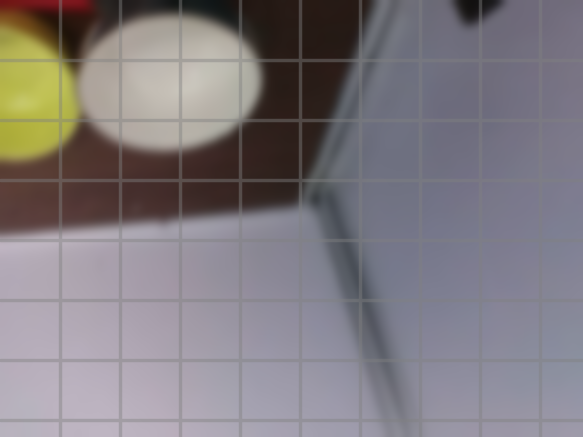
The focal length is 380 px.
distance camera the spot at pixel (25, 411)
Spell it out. Thirty-three centimetres.
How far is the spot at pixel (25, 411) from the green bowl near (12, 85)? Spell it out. Thirty-six centimetres.
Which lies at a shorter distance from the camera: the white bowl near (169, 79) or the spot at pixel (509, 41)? The spot at pixel (509, 41).
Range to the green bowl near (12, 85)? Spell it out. Twenty-two centimetres.
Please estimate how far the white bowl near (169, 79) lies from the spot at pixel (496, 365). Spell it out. Thirty-three centimetres.
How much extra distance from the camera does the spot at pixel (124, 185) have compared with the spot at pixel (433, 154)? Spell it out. Seven centimetres.
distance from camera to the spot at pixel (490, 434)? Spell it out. Twenty-six centimetres.
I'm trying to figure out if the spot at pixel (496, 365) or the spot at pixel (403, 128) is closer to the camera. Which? The spot at pixel (496, 365).
